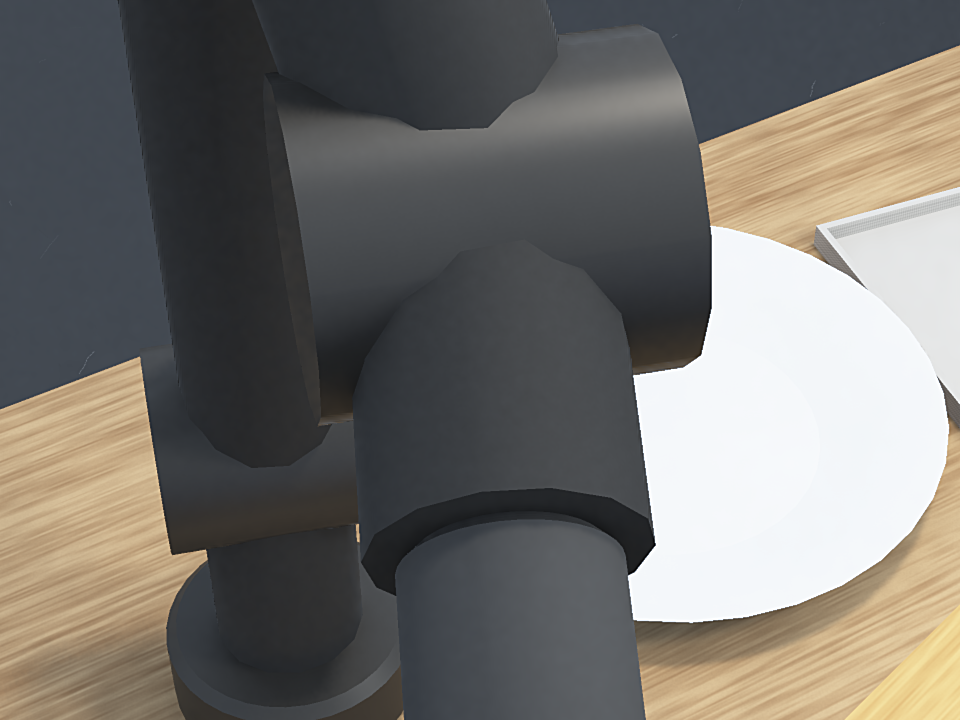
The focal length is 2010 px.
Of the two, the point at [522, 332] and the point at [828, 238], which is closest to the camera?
the point at [522, 332]
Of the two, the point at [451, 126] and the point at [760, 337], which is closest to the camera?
the point at [451, 126]
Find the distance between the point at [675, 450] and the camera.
about 81.8 cm
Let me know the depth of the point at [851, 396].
about 83.1 cm
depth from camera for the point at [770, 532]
about 78.4 cm
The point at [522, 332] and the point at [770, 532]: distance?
about 45.5 cm
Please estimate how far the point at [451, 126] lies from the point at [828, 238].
about 56.8 cm
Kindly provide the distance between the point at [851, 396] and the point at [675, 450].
about 7.8 cm
